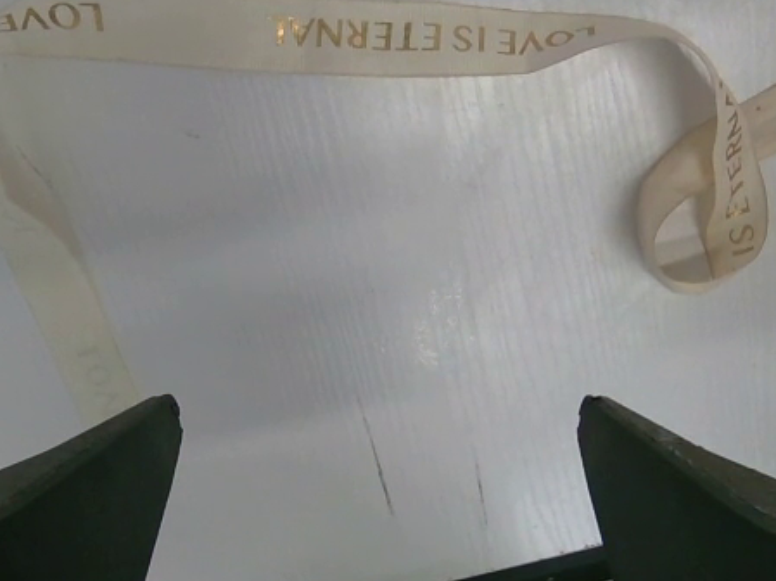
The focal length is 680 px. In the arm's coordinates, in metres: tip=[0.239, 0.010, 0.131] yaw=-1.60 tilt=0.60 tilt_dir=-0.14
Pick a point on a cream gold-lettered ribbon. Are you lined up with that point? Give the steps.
Cream gold-lettered ribbon: pixel (178, 28)
Going straight down, the gripper lands at: (356, 289)
Offset right in the picture ≈ -0.060 m
Offset up in the picture ≈ 0.092 m
Picture right, in the arm's axes = (cos(yaw), sin(yaw)) = (cos(-1.60), sin(-1.60)) = (-0.029, -1.000)
Picture up, in the arm's axes = (-sin(yaw), cos(yaw)) = (1.000, -0.029)
Move = offset right × picture right + offset up × picture up = -0.060 × (-0.029, -1.000) + 0.092 × (1.000, -0.029) = (0.094, 0.057) m
Target = tip + move = (0.239, 0.010) + (0.094, 0.057) = (0.333, 0.067) m
Distance to move = √(0.094² + 0.057²) = 0.110 m
Lined up (within 0.02 m)? 0.110 ≥ 0.02, so no
